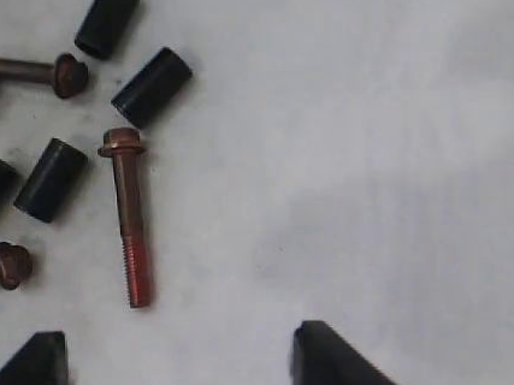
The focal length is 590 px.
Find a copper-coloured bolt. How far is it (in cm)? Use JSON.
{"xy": [123, 146], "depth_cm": 24.3}
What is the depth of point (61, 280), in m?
0.24
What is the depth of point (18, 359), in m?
0.10
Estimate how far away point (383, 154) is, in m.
0.22
